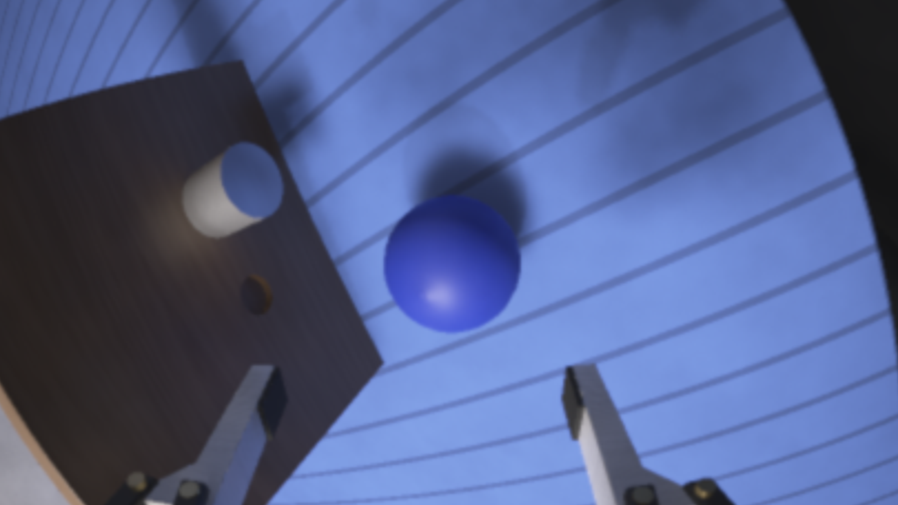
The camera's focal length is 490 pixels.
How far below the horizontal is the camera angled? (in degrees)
57°
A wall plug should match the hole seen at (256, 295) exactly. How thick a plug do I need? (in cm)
1.9 centimetres
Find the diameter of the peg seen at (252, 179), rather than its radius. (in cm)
3.3 centimetres
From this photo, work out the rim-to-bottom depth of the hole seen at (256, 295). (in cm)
0.5 centimetres
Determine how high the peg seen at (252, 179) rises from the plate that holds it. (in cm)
3.1 centimetres
